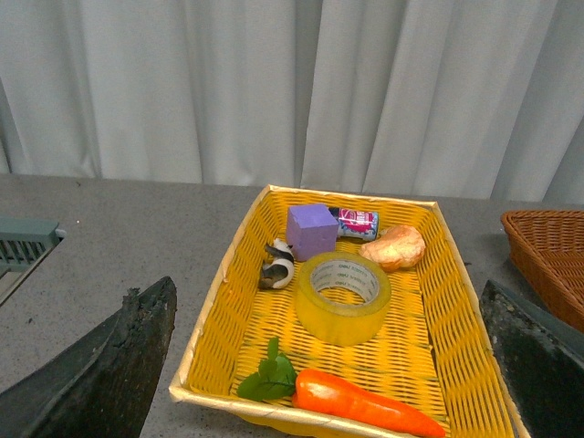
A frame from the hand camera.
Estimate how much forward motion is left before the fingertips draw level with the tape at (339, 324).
210 mm
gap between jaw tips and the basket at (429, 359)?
360 mm
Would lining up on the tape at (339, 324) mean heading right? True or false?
True
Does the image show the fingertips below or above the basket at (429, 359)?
Above
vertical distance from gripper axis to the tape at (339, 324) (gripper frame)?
Down: 226 mm
